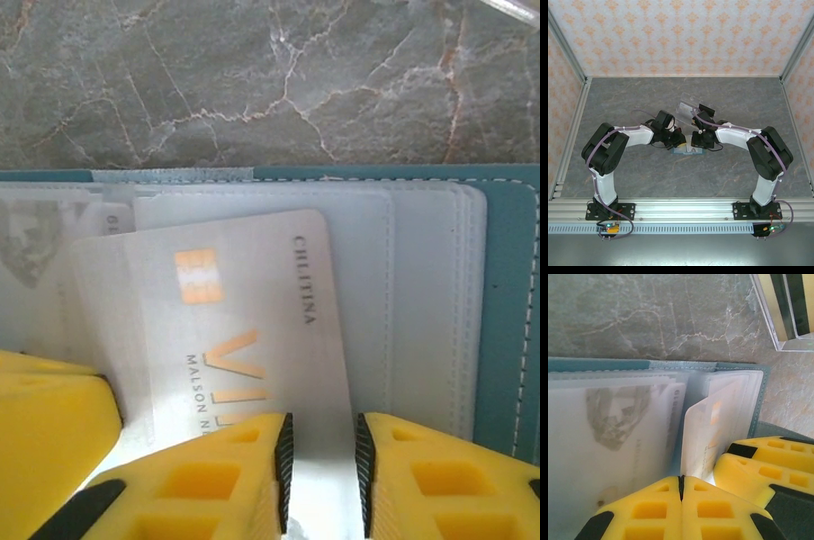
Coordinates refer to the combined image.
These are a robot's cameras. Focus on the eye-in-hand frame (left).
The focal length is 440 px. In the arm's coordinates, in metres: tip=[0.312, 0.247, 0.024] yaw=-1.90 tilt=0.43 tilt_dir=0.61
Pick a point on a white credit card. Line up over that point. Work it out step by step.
White credit card: at (239, 326)
Spot straight below the gripper: (325, 432)
Gap right in the picture ≈ -0.016 m
Gap up in the picture ≈ 0.023 m
Picture right, in the arm's axes = (cos(yaw), sin(yaw)) = (cos(-1.90), sin(-1.90)) = (-0.323, -0.946)
Picture up, in the arm's axes = (-sin(yaw), cos(yaw)) = (0.946, -0.323)
Move = gap right × picture right + gap up × picture up = -0.016 × (-0.323, -0.946) + 0.023 × (0.946, -0.323) = (0.027, 0.008) m
New position = tip + move = (0.312, 0.247) + (0.027, 0.008) = (0.339, 0.255) m
Length of the move = √(0.027² + 0.008²) = 0.028 m
Lined up already (within 0.02 m)? 0.028 ≥ 0.02, so no
